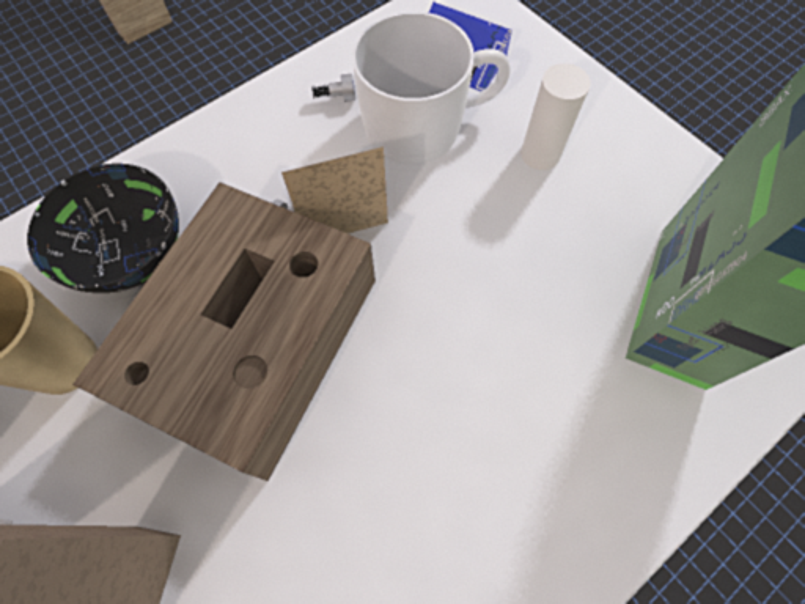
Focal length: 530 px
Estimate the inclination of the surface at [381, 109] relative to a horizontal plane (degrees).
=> about 89 deg
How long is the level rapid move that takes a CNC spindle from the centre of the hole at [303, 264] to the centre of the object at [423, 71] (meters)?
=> about 0.18 m
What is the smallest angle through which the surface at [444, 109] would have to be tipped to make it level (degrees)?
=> about 89 deg
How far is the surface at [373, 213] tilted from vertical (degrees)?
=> about 0 deg
